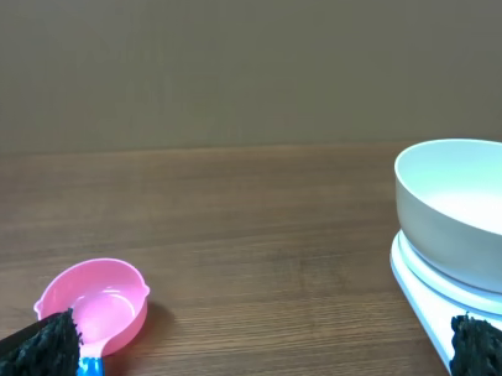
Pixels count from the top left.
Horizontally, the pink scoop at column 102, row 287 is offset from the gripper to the left.
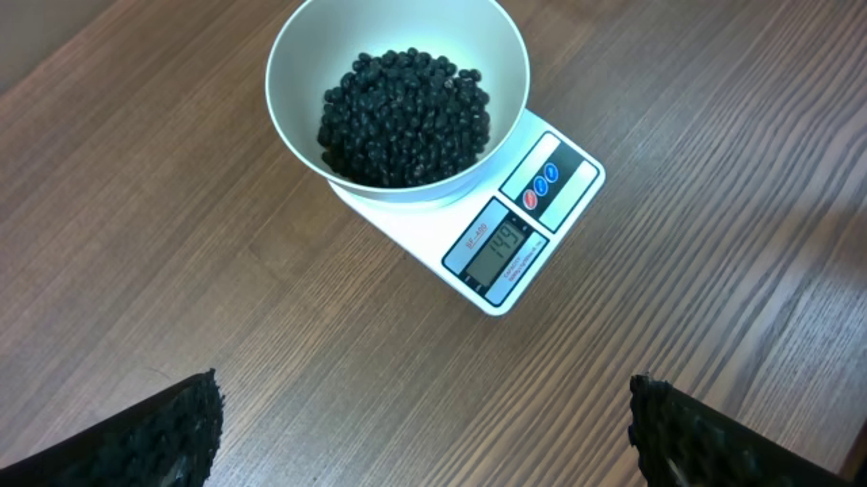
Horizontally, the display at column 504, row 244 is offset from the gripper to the right.
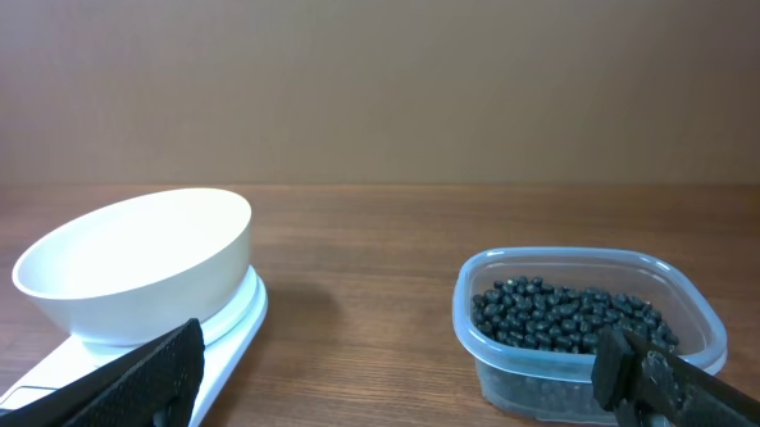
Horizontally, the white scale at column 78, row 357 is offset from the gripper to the left.
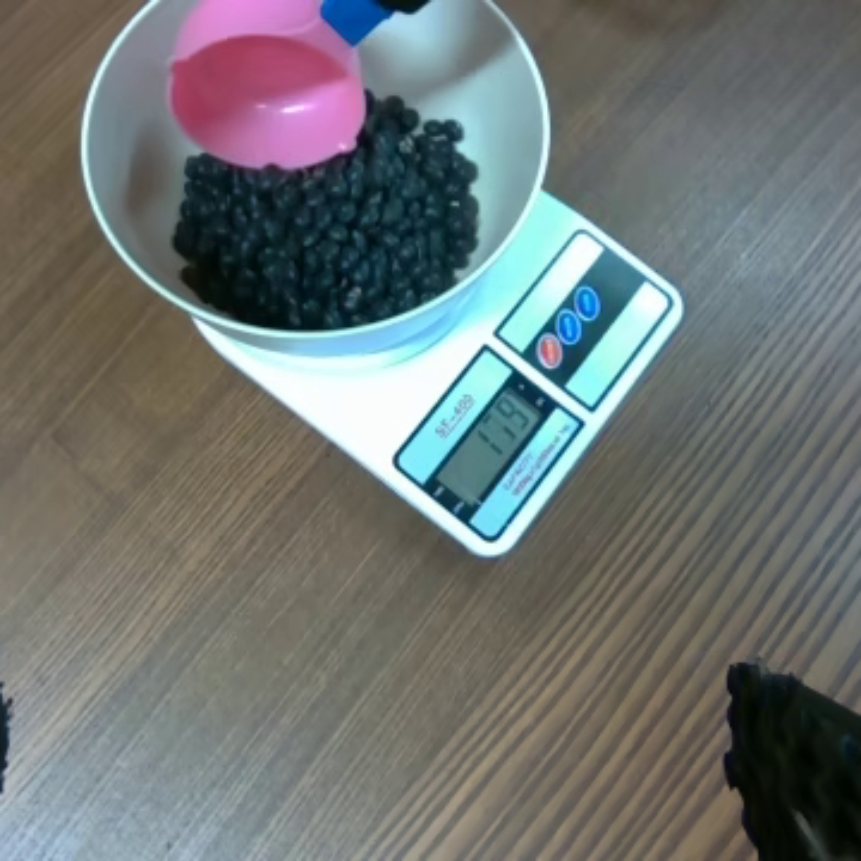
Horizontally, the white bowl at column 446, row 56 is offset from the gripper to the right.
